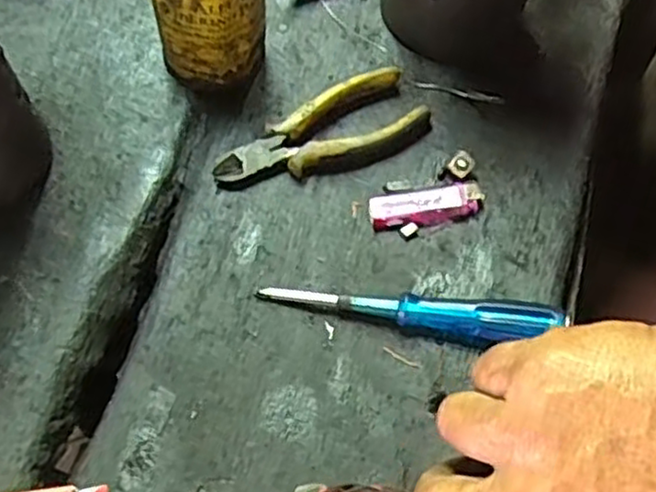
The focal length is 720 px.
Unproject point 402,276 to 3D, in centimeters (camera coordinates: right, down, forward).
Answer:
(5.1, 2.1, 48.9)

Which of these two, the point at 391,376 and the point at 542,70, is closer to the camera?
the point at 391,376

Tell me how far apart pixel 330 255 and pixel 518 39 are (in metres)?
0.243

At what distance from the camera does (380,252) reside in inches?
19.48

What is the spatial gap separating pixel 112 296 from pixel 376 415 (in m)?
0.190

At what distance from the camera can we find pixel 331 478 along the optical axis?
0.431m

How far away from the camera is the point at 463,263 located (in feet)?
1.612

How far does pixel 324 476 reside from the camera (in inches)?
16.99

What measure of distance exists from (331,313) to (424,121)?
0.163 meters

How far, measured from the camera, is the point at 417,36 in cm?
54.0

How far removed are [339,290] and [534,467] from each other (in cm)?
25.0

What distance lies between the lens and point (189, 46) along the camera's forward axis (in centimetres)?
49.2

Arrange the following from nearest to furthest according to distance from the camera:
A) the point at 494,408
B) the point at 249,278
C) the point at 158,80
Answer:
1. the point at 494,408
2. the point at 249,278
3. the point at 158,80

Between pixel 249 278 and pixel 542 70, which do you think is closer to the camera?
pixel 249 278

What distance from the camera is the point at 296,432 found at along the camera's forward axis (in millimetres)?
442

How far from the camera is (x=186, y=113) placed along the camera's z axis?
529mm

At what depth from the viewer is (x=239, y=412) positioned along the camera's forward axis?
44.5cm

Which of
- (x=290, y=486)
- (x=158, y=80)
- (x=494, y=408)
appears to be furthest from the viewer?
(x=158, y=80)

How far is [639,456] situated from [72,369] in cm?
34.3

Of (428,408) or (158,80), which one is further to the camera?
(158,80)

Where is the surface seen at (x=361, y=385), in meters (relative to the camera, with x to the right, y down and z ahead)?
(0.022, 0.088, 0.457)

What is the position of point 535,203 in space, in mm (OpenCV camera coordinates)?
(147, -30, 508)
